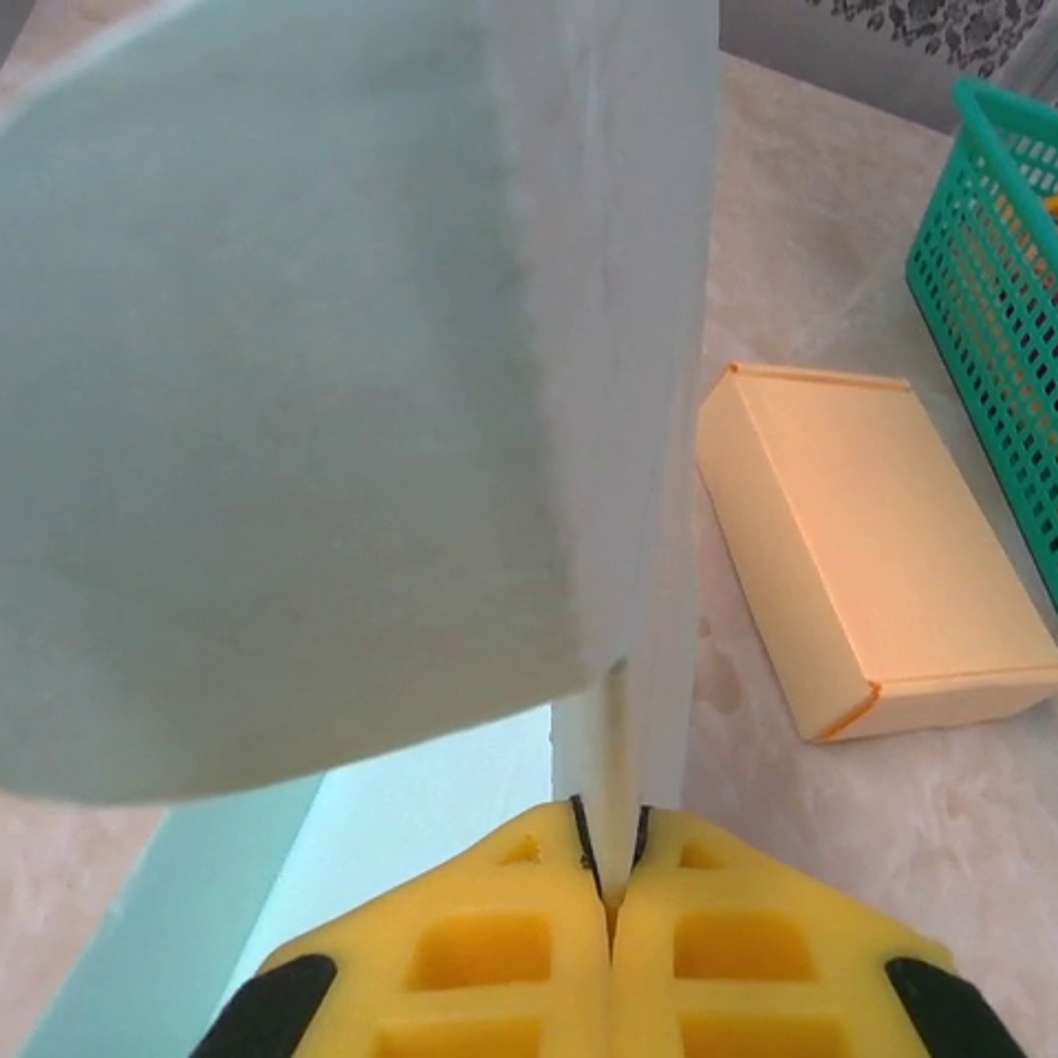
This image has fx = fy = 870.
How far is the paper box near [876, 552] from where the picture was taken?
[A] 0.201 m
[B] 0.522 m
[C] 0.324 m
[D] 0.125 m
C
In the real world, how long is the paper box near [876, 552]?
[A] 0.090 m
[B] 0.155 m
B
